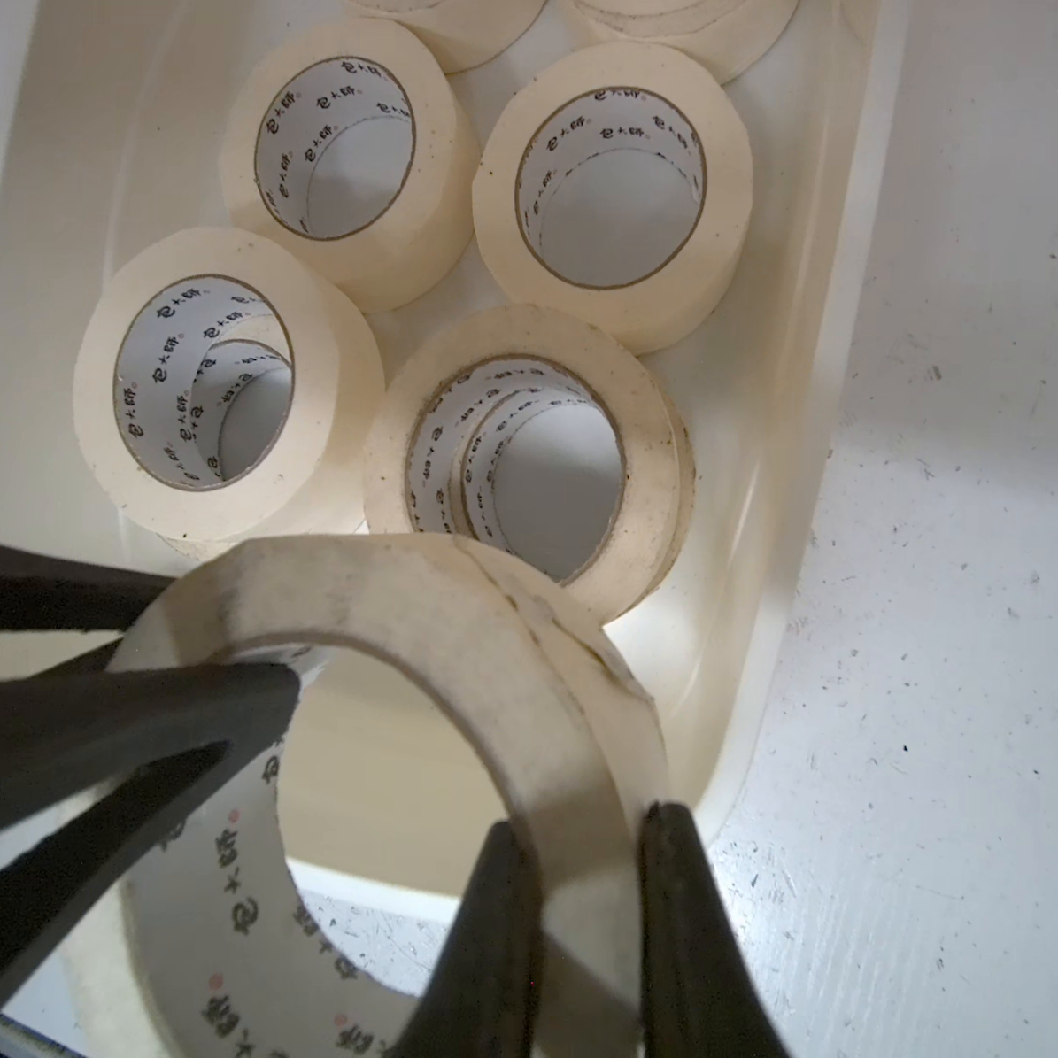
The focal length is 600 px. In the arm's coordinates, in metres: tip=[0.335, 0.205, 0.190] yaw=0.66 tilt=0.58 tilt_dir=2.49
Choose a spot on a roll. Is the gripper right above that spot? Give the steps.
Roll: at (626, 96)
Going straight down, the gripper lands at: (601, 864)
Error right in the image ≈ -0.007 m, ignoring height (the point only appears right of the landing spot because of the viewpoint)
Error up in the image ≈ 0.229 m
Image right, in the arm's axes = (cos(yaw), sin(yaw)) = (cos(0.66), sin(0.66)) = (0.790, 0.613)
Image up, in the arm's axes = (-sin(yaw), cos(yaw)) = (-0.613, 0.790)
Move = error right × image right + error up × image up = -0.007 × (0.790, 0.613) + 0.229 × (-0.613, 0.790) = (-0.146, 0.177) m
New position = tip + move = (0.335, 0.205) + (-0.146, 0.177) = (0.189, 0.382) m
Length of the move = √((-0.146)² + 0.177²) = 0.229 m
Lined up (within 0.02 m)? 0.229 ≥ 0.02, so no
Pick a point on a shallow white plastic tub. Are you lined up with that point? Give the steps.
Shallow white plastic tub: at (135, 64)
Going straight down, the gripper lands at: (601, 864)
Error right in the image ≈ -0.235 m
Error up in the image ≈ 0.265 m
Image right, in the arm's axes = (cos(yaw), sin(yaw)) = (cos(0.66), sin(0.66)) = (0.790, 0.613)
Image up, in the arm's axes = (-sin(yaw), cos(yaw)) = (-0.613, 0.790)
Move = error right × image right + error up × image up = -0.235 × (0.790, 0.613) + 0.265 × (-0.613, 0.790) = (-0.348, 0.065) m
New position = tip + move = (0.335, 0.205) + (-0.348, 0.065) = (-0.013, 0.270) m
Length of the move = √((-0.348)² + 0.065²) = 0.354 m
Lined up (within 0.02 m)? 0.354 ≥ 0.02, so no
